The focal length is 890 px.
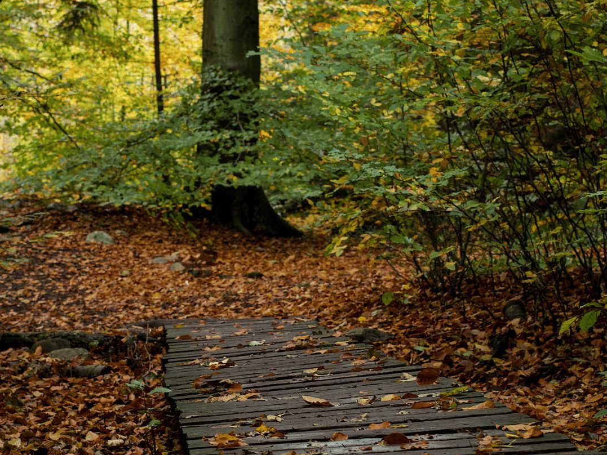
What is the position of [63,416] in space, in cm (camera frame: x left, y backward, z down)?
(203, -723, 159)

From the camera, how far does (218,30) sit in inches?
647

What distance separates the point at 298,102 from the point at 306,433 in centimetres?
1205

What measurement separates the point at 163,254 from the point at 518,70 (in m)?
9.04

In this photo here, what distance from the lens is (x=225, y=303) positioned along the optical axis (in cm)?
1177

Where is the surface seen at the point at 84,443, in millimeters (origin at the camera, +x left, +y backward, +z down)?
(1681, -6572, 1654)

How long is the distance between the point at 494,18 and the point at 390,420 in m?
3.24

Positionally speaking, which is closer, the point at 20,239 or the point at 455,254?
the point at 455,254

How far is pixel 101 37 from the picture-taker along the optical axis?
18.5 metres

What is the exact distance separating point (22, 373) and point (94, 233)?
7.01 metres

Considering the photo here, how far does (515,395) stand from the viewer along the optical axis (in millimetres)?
6158

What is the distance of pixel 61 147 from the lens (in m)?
16.3

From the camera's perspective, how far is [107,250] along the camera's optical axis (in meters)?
14.6

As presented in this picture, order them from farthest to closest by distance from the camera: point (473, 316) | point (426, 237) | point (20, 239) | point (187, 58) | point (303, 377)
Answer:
point (187, 58) → point (20, 239) → point (426, 237) → point (473, 316) → point (303, 377)

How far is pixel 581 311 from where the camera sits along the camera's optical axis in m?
7.02

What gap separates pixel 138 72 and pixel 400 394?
19.9 metres

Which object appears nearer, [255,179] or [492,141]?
[492,141]

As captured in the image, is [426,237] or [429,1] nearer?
[429,1]

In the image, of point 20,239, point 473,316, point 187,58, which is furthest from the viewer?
point 187,58

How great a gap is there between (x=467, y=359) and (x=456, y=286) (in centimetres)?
199

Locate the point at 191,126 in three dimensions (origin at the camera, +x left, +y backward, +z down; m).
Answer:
(2.00, -15.83, -1.77)

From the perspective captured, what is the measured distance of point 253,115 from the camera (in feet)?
52.5

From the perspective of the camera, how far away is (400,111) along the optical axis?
8.52m
